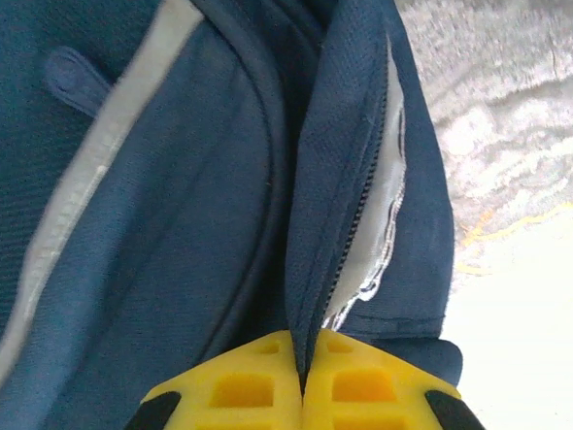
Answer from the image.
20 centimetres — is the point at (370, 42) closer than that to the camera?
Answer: Yes
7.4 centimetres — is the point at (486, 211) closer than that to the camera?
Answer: No
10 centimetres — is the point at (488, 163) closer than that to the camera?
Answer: No
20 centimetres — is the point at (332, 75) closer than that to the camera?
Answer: Yes
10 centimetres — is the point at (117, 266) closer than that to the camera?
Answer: No
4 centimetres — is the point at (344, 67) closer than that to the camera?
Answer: No
